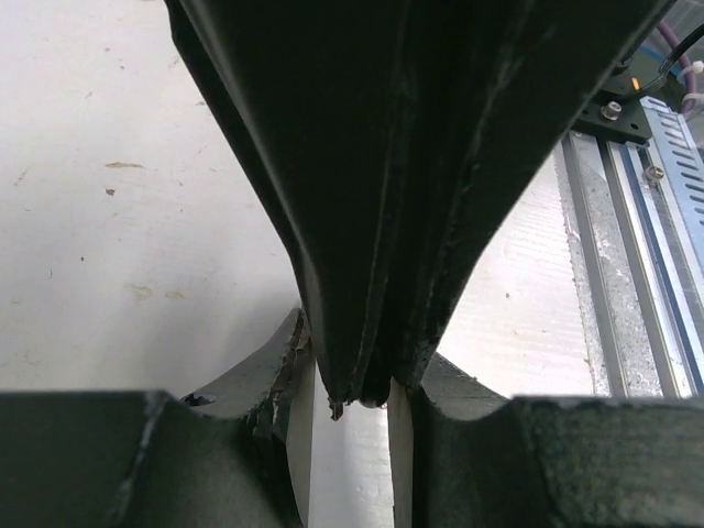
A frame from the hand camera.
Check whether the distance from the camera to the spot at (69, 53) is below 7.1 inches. No.
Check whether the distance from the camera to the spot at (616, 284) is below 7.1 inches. No.
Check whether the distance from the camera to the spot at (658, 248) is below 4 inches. No.
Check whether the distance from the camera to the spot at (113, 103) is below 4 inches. No.
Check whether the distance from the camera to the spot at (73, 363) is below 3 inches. No.
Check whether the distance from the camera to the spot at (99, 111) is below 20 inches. Yes.
